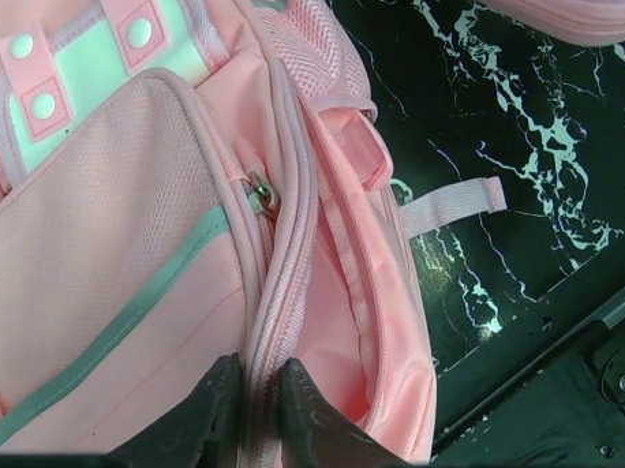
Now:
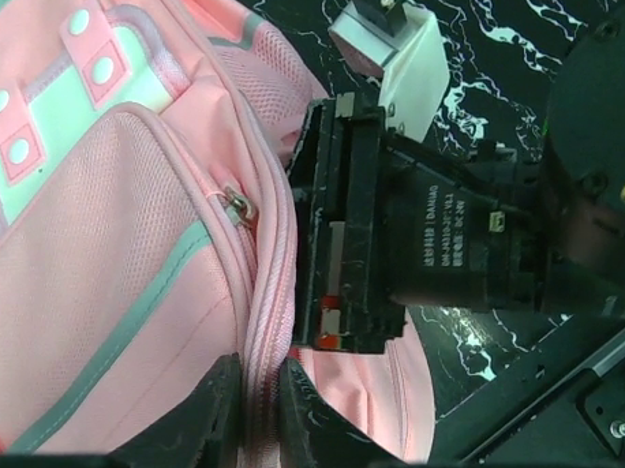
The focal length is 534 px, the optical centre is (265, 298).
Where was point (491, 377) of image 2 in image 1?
[498, 329]
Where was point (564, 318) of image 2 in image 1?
[575, 267]
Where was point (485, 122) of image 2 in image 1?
[498, 50]
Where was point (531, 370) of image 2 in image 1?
[538, 322]
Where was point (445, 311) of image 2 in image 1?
[451, 258]
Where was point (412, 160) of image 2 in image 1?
moved
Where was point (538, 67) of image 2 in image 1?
out of view
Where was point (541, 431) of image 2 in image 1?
[547, 386]
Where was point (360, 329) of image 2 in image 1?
moved
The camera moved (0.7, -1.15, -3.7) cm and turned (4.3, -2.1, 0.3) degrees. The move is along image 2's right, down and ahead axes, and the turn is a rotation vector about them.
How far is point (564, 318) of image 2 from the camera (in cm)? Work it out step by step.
In image 1: (575, 267)
Lens distortion: small
Corrected for the turn = (575, 267) rotated by (-4.3, 2.1, -0.3) degrees = (601, 305)
Parallax in x = 601 − 564 = 37 px
Pixels from centre = 601 − 265 = 336 px
Depth = (focal length × move right − pixels from centre × move ahead) / parallax = (534 × 0.7 − 336 × (-3.7)) / 37 = (373.8 − (-1243.2)) / 37 = 1617 / 37 = 43.7 cm
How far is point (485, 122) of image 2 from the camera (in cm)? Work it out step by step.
In image 1: (498, 50)
Lens distortion: small
Corrected for the turn = (498, 50) rotated by (-4.3, 2.1, -0.3) degrees = (513, 92)
Parallax in y = 92 − 122 = -30 px
Pixels from centre = 92 − 298 = -206 px
Depth = (focal length × move down − pixels from centre × move ahead) / parallax = (534 × (-1.15) − (-206) × (-3.7)) / (-30) = (-614.1 − 762.2) / (-30) = -1376.3 / (-30) = 45.9 cm
